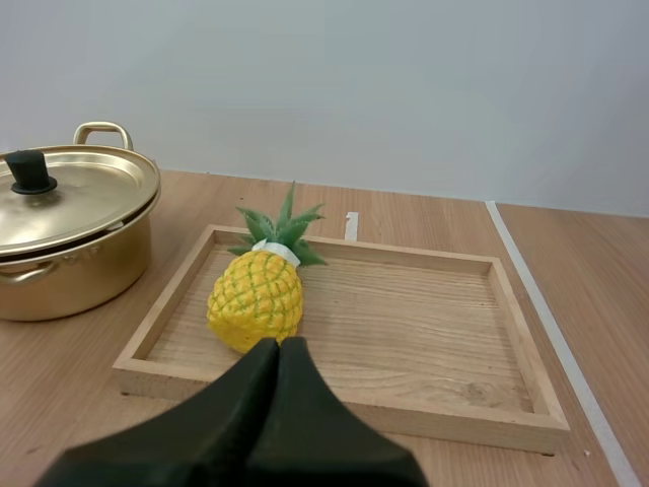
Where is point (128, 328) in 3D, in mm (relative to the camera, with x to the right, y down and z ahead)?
(-145, 59, 284)

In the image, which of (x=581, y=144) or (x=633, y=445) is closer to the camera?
(x=633, y=445)

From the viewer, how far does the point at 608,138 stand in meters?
0.424

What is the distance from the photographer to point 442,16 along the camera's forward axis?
37.3cm

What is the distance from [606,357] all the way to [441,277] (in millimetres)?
133

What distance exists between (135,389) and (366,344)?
5.93 inches

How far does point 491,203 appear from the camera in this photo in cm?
48.1

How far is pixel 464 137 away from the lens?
44.1 centimetres

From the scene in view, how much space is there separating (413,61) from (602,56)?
0.181 metres

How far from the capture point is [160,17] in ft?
1.305

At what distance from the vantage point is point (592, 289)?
35.5 centimetres

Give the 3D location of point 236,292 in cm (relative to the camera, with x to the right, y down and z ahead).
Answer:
(-5.3, 2.6, 22.9)

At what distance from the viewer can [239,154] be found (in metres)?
0.482

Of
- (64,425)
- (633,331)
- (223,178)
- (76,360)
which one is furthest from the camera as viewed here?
(223,178)

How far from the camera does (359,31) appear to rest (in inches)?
15.26

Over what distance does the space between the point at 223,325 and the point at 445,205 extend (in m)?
0.326

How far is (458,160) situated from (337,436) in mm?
445

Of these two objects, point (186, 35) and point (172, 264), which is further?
point (186, 35)

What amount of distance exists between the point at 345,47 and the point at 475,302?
28.0 cm

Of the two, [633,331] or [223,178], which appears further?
[223,178]

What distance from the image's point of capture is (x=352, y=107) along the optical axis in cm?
43.3

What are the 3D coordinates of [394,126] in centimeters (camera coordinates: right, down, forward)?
(7.6, -13.6, 44.1)

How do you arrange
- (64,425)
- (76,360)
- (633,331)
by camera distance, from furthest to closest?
(633,331)
(76,360)
(64,425)
